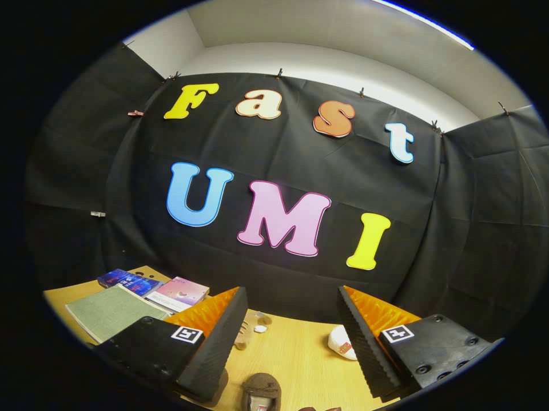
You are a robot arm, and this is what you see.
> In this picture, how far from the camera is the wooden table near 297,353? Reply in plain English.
Roughly 41.0 cm from the viewpoint.
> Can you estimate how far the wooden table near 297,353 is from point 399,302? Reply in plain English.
My estimate is 64.8 cm.
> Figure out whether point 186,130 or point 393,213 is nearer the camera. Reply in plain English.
Pretty sure it's point 393,213.
